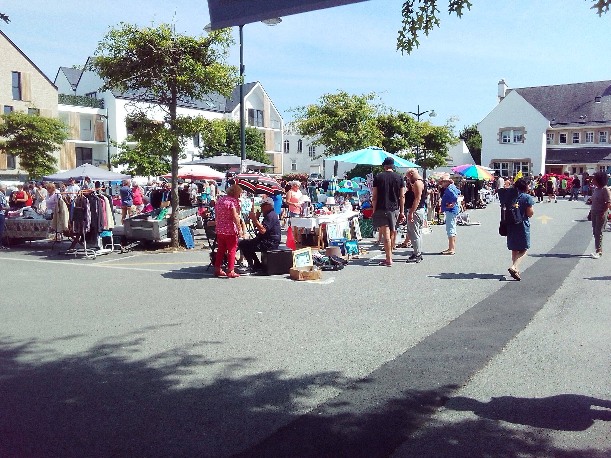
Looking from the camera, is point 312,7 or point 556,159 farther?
point 556,159

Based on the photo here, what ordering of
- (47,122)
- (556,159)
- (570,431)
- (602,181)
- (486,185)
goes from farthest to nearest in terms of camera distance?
(556,159) → (486,185) → (47,122) → (602,181) → (570,431)

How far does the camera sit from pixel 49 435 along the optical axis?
3.42m

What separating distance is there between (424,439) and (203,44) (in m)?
11.1

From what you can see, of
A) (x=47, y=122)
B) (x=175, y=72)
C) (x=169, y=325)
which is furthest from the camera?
(x=47, y=122)

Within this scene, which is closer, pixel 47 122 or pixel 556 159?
pixel 47 122

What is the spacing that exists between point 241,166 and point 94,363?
38.7 ft

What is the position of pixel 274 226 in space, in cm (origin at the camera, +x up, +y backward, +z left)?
(4, -909, 58)

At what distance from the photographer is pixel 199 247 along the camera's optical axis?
518 inches

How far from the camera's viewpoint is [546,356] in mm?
4754

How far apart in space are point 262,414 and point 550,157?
182 feet

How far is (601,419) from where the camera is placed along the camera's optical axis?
3.56 metres

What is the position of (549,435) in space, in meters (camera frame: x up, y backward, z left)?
(-1.40, -3.35, -1.66)

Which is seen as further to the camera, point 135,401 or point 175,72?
point 175,72

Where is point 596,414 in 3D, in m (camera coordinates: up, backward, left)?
(-1.37, -3.62, -2.14)

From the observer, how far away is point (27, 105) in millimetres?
37406

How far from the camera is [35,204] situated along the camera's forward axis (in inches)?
742

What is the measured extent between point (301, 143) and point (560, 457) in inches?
2675

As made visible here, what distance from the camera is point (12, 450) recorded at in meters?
3.23

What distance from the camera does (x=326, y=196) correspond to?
20297 mm

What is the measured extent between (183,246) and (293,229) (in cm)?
324

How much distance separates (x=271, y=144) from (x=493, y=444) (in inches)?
2170

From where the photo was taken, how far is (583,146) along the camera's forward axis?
51.6m
